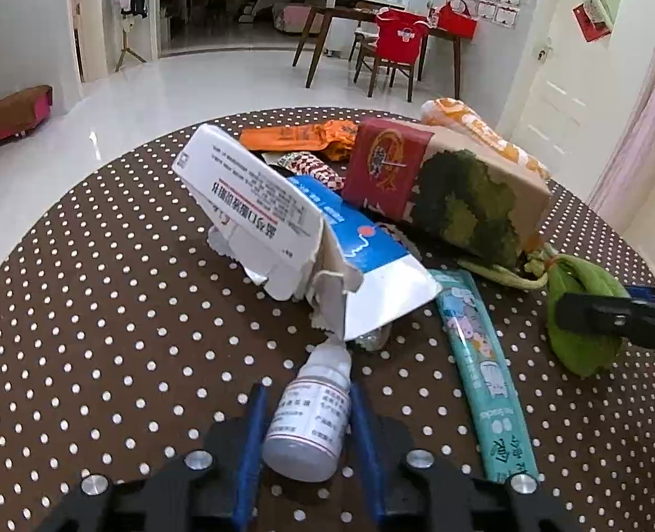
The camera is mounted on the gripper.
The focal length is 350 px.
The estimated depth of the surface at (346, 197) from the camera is 20 centimeters.
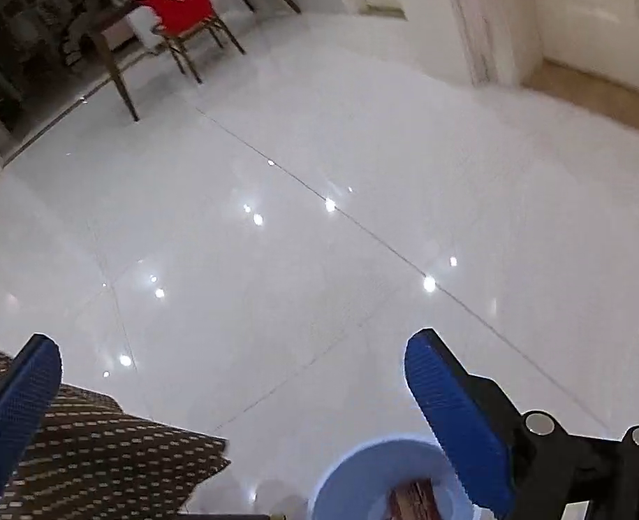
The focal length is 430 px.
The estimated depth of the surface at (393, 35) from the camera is 201 centimeters.
